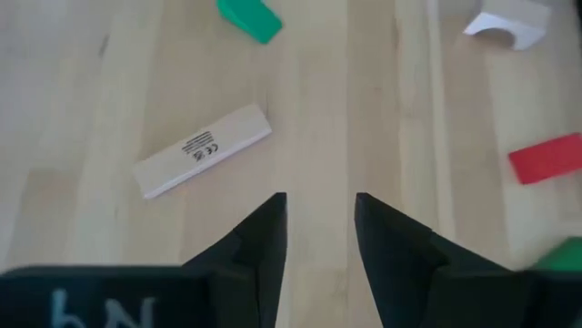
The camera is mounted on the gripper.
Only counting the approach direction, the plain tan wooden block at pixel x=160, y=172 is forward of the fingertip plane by five inches.
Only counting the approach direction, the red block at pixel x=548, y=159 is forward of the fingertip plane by six inches.
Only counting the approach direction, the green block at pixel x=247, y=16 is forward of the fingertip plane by nine inches.
